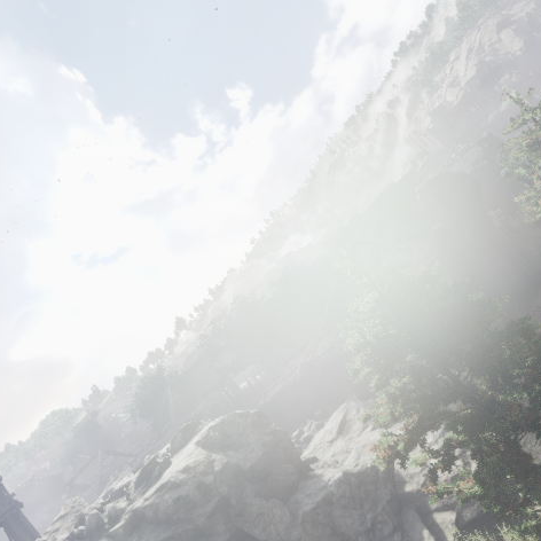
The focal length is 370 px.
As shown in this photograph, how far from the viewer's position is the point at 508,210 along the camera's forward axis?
38409mm

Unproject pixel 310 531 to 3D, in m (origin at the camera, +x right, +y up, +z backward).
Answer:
(1.11, -7.38, -11.24)

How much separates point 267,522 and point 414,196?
37.2 meters

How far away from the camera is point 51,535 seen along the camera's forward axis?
1532 centimetres

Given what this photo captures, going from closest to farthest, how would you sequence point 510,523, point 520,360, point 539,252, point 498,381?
1. point 520,360
2. point 498,381
3. point 510,523
4. point 539,252

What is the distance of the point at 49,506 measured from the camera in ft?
214

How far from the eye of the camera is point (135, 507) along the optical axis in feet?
39.0

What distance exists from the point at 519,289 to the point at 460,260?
3626 mm

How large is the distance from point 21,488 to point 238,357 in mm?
47671

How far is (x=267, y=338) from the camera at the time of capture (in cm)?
4897

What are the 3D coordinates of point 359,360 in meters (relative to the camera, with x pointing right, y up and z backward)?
(1.84, -1.83, -7.88)

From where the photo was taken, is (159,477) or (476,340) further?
(159,477)

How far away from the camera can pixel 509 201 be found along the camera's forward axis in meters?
38.3

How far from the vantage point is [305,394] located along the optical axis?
30263 millimetres

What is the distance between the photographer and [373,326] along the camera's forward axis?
871 centimetres

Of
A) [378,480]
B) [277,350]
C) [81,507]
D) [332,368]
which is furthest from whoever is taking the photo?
[277,350]

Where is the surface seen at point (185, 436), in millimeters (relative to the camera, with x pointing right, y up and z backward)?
(-3335, -6346, -14822)

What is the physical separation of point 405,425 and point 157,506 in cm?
791

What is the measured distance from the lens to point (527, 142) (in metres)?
13.3

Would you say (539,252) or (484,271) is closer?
(484,271)

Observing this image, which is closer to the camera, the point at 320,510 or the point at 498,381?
the point at 498,381

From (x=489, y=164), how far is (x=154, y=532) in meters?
56.6

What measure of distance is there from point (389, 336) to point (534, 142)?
11451 mm
